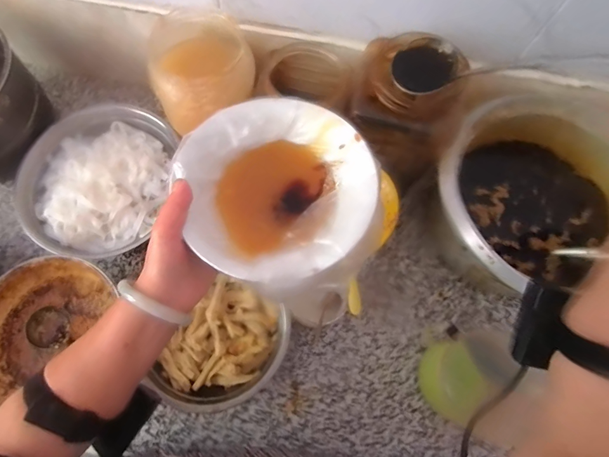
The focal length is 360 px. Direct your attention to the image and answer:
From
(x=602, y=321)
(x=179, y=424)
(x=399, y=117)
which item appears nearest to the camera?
(x=602, y=321)

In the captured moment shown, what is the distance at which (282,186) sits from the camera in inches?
14.98

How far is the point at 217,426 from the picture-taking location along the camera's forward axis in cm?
48.9

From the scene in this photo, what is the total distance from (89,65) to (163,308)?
588mm

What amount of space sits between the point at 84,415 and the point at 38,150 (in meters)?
0.464

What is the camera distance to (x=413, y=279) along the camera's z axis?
58.6 cm

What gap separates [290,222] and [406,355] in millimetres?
308

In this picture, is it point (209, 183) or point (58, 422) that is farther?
point (209, 183)

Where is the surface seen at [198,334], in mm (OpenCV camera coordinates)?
(-147, 146, 484)

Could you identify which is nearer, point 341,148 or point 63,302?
point 341,148

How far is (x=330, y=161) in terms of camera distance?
0.381 meters

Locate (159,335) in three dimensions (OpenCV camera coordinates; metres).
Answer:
(-0.131, 0.096, 0.313)

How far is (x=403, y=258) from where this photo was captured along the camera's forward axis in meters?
0.620

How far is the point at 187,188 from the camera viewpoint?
1.053ft

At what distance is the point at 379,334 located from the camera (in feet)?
1.802

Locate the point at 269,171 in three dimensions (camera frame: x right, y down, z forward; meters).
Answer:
(-0.038, -0.060, 0.382)

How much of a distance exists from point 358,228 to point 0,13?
2.325 ft

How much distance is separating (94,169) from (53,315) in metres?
0.229

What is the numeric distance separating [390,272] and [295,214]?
0.950 ft

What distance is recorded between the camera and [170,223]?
304 mm

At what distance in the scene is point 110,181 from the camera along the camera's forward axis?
0.537 metres

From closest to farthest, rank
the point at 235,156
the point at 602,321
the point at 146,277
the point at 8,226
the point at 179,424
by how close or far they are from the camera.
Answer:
the point at 602,321, the point at 146,277, the point at 235,156, the point at 179,424, the point at 8,226

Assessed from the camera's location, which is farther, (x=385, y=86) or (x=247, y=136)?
(x=385, y=86)
